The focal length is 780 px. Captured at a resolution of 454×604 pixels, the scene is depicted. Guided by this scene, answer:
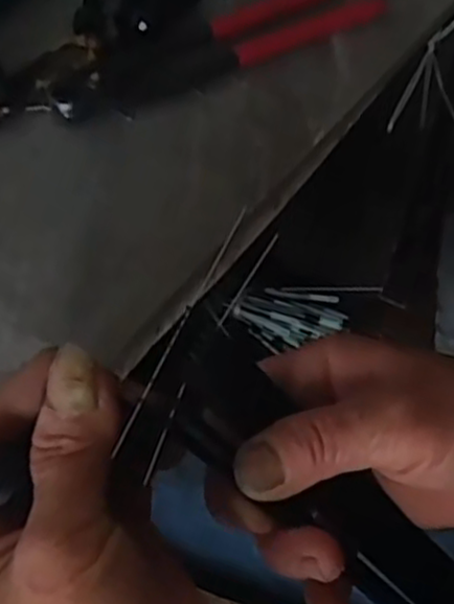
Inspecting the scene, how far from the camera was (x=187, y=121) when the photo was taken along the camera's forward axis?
0.419 m

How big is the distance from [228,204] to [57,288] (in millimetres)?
92

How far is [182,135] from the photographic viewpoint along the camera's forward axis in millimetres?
414

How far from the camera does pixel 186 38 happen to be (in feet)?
1.454

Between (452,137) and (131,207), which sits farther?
(452,137)

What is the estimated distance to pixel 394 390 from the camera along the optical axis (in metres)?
0.249

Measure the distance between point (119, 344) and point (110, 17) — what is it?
8.45 inches

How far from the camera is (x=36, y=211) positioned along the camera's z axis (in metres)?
0.381

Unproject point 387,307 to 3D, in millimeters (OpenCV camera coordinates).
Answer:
(253, 9, 1210)

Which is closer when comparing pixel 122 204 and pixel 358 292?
pixel 122 204

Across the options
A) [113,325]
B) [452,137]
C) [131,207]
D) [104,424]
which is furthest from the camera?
[452,137]

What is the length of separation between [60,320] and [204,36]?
0.642 ft

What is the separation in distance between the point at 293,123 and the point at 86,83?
111mm

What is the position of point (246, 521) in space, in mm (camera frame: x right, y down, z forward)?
(6, 73, 252)

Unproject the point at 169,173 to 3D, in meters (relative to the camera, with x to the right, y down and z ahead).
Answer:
(-0.028, -0.064, 0.397)

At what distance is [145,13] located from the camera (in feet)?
1.466

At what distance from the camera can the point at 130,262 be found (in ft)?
1.191

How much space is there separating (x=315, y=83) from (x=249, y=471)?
0.864ft

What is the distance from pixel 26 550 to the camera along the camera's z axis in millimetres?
208

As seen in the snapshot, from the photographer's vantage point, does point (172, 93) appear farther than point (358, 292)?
No

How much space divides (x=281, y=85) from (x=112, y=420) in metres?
0.260

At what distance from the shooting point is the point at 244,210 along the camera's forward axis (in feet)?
1.249

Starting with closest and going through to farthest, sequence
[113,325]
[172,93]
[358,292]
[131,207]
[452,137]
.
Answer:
[113,325], [131,207], [172,93], [452,137], [358,292]
